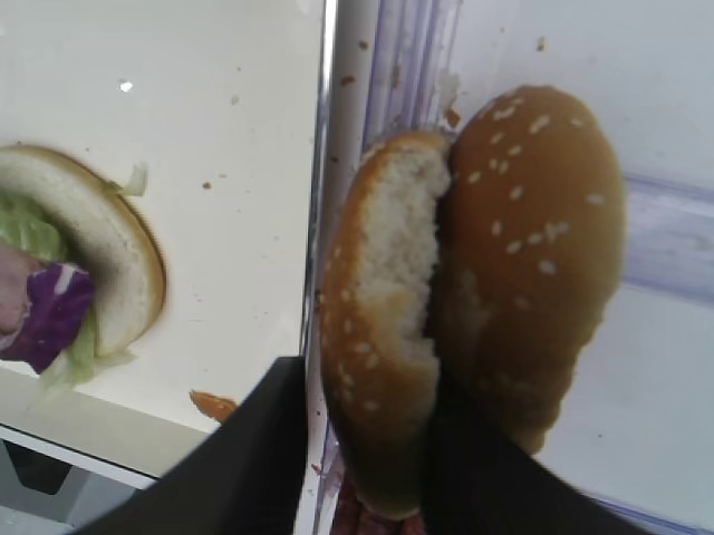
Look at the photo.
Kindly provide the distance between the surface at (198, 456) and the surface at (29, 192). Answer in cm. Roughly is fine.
About 16 cm.

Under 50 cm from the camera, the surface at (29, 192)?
yes

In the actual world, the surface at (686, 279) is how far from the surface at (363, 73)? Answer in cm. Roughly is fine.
roughly 11 cm

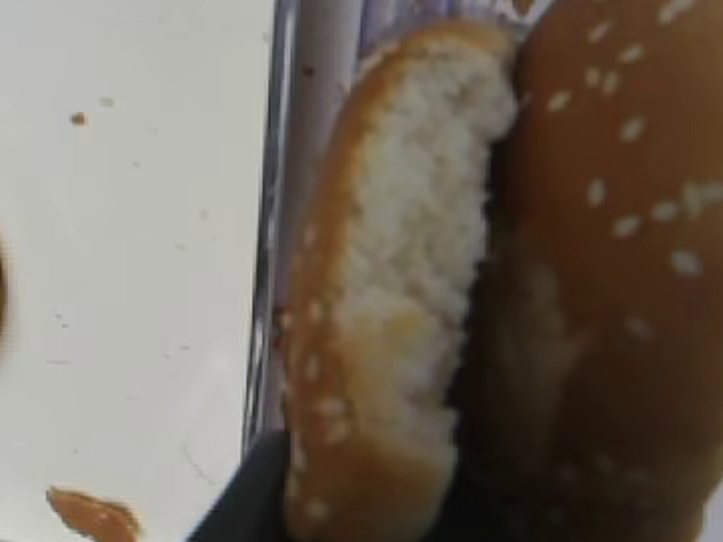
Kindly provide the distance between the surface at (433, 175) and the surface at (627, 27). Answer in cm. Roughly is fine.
About 3 cm.

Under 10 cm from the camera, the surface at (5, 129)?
no

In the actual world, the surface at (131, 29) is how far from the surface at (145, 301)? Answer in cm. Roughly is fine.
roughly 6 cm

